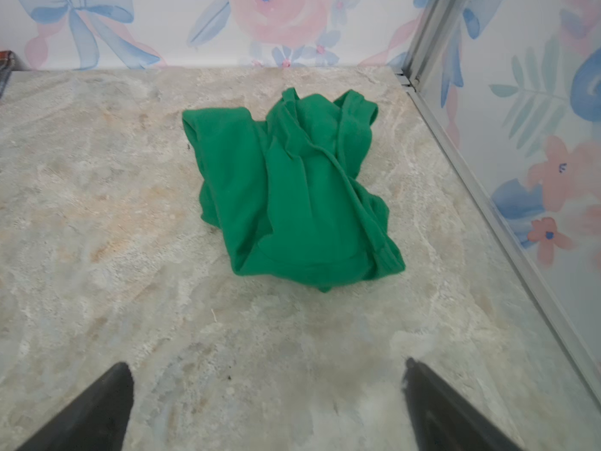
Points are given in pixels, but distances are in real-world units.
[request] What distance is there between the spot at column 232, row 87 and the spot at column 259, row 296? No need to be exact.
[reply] 11 in.
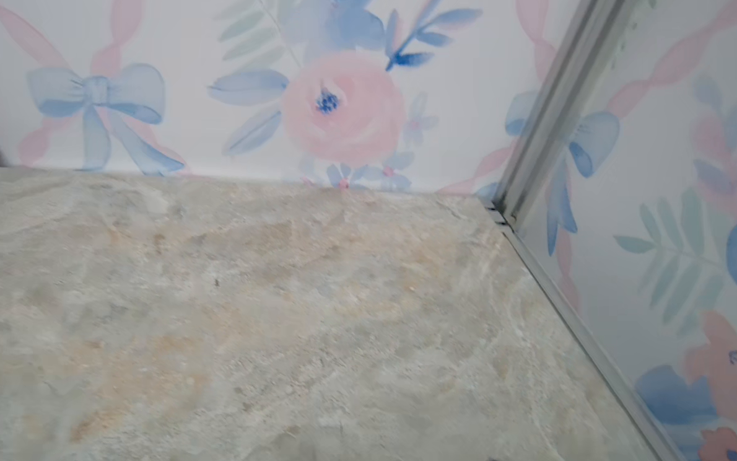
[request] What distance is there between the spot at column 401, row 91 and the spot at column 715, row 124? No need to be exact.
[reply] 10 in.
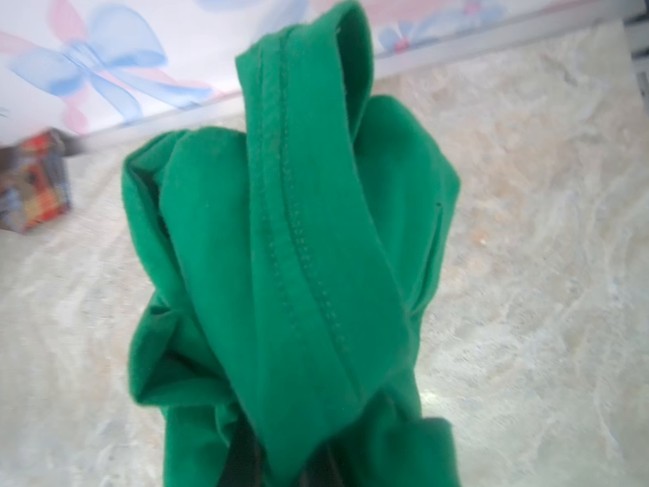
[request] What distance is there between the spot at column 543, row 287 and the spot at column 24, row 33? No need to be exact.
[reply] 18 in.
